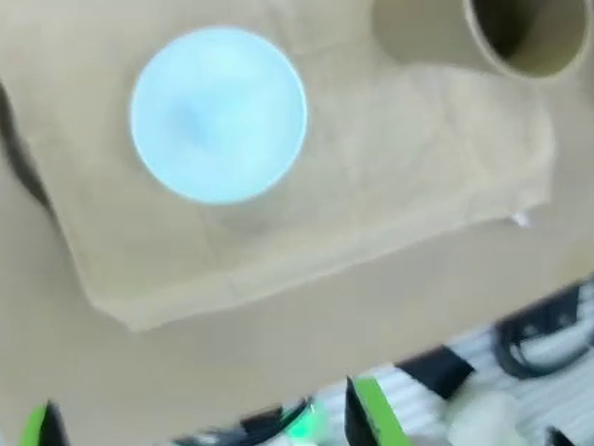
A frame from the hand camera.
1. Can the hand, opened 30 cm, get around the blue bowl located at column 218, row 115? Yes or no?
yes
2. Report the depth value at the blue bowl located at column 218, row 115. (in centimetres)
Its depth is about 34.9 cm.
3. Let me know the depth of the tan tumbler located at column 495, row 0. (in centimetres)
The camera is 30.0 cm from the tan tumbler located at column 495, row 0.
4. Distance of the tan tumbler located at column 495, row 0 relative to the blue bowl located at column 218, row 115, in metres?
Roughly 0.202 m in a straight line.
